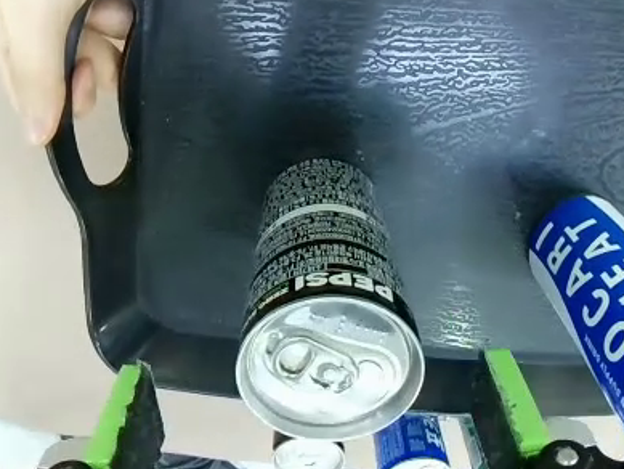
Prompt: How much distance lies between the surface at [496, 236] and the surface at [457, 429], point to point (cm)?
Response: 34

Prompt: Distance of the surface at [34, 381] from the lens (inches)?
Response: 21

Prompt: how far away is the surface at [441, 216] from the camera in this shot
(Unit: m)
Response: 0.29

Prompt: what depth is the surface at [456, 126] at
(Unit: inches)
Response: 11

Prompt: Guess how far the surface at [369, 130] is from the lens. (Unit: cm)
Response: 27

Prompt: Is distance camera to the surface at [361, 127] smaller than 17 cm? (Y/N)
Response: N.

